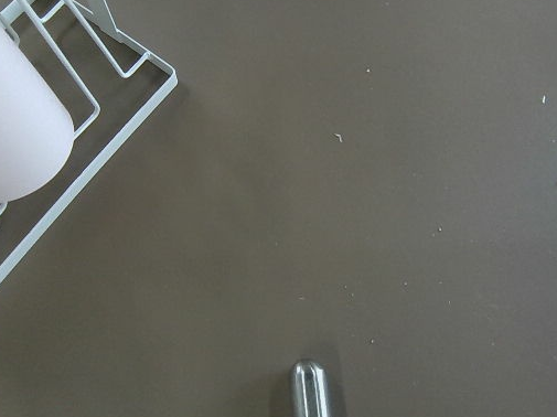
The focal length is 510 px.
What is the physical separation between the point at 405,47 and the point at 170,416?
323 millimetres

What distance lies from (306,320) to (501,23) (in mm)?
299

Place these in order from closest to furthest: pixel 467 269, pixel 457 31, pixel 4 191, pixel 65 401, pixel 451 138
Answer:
pixel 4 191 → pixel 65 401 → pixel 467 269 → pixel 451 138 → pixel 457 31

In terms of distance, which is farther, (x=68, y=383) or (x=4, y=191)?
(x=68, y=383)

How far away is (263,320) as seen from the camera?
0.349 m

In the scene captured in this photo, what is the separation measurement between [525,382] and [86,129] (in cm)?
35.6

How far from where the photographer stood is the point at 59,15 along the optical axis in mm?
396

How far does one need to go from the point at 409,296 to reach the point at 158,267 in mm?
175

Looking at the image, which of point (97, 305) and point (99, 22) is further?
point (99, 22)

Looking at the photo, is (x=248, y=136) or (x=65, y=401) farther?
(x=248, y=136)

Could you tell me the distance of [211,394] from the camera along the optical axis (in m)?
0.336

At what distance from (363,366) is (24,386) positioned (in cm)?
21.5

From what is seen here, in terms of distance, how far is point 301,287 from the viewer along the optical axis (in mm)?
357

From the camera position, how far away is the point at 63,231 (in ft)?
1.168

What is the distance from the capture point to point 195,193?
1.210 ft

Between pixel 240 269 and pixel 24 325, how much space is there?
0.464 feet

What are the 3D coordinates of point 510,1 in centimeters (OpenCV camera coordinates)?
(20.2, -18.0, 43.1)

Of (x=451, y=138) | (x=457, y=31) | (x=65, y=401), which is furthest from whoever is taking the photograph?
(x=457, y=31)

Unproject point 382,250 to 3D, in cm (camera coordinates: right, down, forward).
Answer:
(7.4, 3.0, 36.7)

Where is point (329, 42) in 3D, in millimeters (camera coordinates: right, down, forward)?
(41, -134, 408)

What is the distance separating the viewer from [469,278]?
0.366 m

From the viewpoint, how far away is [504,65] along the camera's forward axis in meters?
0.414

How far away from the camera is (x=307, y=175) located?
14.87 inches
